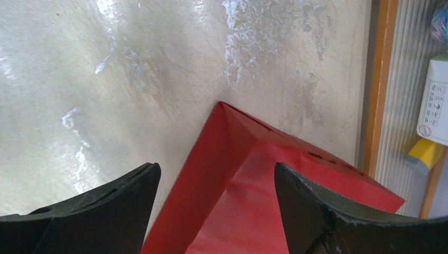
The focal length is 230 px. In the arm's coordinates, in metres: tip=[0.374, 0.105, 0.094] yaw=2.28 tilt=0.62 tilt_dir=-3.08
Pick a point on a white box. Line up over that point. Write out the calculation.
White box: at (433, 119)
Going straight down, the gripper lands at: (186, 126)
Offset right in the image: about 0.324 m
Offset up in the image: about -0.020 m, ignoring height (the point only appears above the landing spot because of the viewpoint)
Image right, in the arm's axes = (cos(yaw), sin(yaw)) = (cos(2.28), sin(2.28)) = (-0.651, 0.759)
Image up, in the arm's axes = (-sin(yaw), cos(yaw)) = (-0.759, -0.651)
Move = offset right * image right + offset up * image up = 0.324 * (-0.651, 0.759) + (-0.020) * (-0.759, -0.651) = (-0.196, 0.259) m
Goal = tip + move = (0.374, 0.105) + (-0.196, 0.259) = (0.178, 0.364) m
Distance to move = sqrt((-0.196)^2 + 0.259^2) = 0.325 m
Lined up before the move (within 0.02 m)? 0.325 >= 0.02, so no
